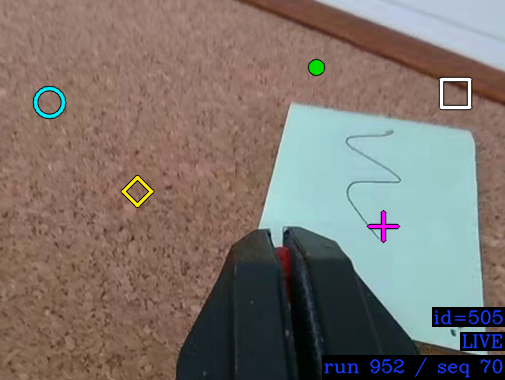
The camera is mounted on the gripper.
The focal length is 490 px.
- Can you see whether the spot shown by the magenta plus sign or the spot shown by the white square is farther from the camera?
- The spot shown by the white square
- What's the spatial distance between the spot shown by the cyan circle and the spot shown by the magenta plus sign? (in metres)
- About 0.103 metres
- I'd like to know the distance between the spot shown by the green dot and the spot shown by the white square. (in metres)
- About 0.048 metres
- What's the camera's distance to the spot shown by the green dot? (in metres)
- About 0.172 metres
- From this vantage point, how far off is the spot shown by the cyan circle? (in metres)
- About 0.143 metres
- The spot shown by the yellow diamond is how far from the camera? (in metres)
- About 0.124 metres
